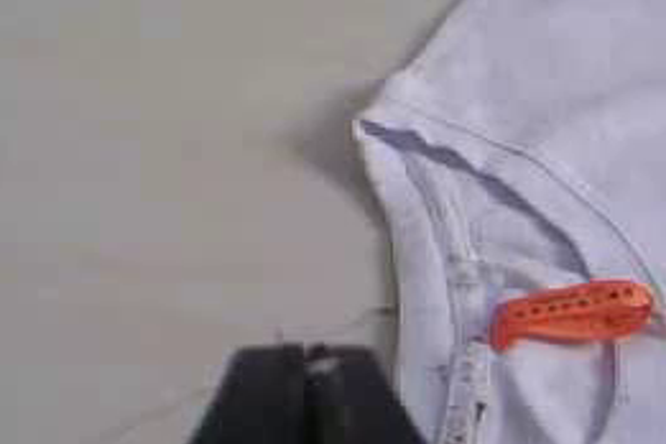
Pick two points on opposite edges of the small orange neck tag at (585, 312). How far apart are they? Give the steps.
Physical size ≈ 4.9 cm
Opposite edges: (494, 319), (655, 308)
Size in the image = √((655 − 494)² + (319 − 308)²) = 161 px
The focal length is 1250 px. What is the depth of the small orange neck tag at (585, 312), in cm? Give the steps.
Distance = focal length × physical size / size in the image = 1250 × 4.9 / 161 = 38.0 cm
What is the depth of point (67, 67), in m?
0.496
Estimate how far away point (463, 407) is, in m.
0.345
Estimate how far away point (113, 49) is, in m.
0.508
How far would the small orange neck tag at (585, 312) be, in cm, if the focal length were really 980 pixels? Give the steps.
Distance = focal length × physical size / size in the image = 980 × 4.9 / 161 = 29.8 cm
